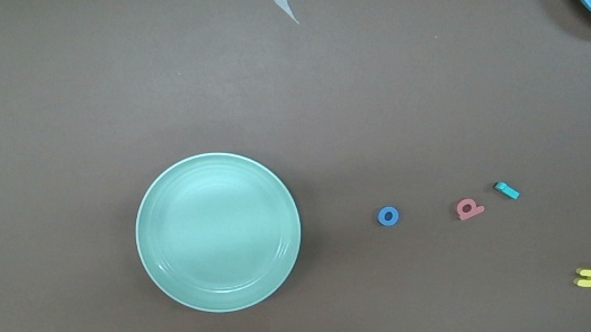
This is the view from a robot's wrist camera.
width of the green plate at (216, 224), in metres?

0.196

